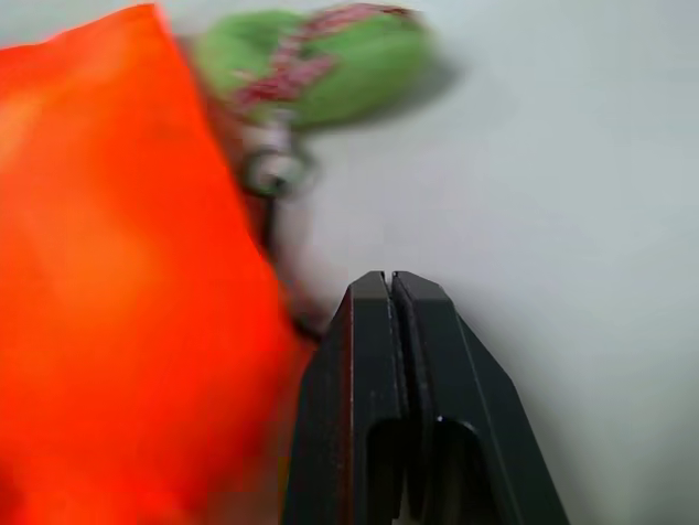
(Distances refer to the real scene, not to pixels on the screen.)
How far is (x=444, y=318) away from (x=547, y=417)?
0.119 feet

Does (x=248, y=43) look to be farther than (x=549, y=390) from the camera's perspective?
Yes

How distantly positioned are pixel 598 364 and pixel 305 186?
0.089 metres

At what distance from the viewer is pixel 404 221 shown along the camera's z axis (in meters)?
0.121

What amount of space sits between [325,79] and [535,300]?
0.085 metres

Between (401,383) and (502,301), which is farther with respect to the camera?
(502,301)

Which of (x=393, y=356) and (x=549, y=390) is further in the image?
(x=549, y=390)

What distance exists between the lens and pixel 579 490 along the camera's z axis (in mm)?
81

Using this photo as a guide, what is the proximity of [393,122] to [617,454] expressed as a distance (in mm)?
109

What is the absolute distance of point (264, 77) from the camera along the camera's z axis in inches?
5.07

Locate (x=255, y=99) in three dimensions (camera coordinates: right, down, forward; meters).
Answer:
(-0.029, -0.051, 0.133)

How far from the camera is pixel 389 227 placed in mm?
120

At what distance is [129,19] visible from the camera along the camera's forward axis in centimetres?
14.4

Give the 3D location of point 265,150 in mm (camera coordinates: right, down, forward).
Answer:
(-27, -36, 138)

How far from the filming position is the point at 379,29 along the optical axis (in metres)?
0.129

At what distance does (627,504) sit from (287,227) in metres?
0.099

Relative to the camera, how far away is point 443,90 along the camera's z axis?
14.8 cm

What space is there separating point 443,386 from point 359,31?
0.108m

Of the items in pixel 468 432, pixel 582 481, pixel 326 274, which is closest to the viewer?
pixel 468 432

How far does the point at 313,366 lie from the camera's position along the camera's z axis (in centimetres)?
6.7

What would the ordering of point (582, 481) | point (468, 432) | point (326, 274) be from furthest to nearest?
1. point (326, 274)
2. point (582, 481)
3. point (468, 432)

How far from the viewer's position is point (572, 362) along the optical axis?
93 mm

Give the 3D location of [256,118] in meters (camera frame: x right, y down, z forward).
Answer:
(-0.030, -0.047, 0.139)
